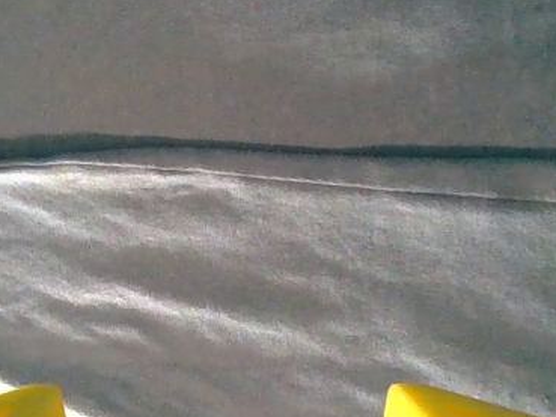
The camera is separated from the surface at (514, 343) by 0.180 m.
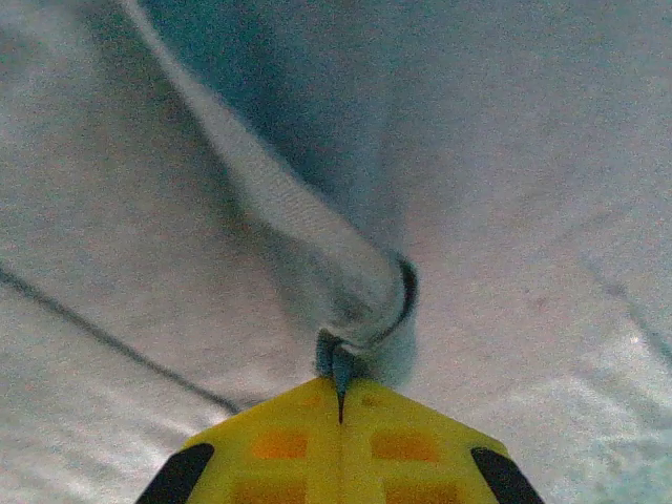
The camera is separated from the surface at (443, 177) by 0.118 m.
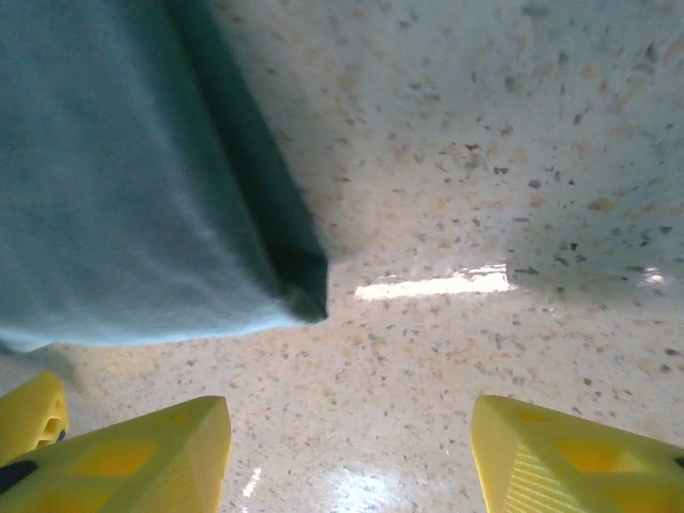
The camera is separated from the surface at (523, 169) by 0.090 m.
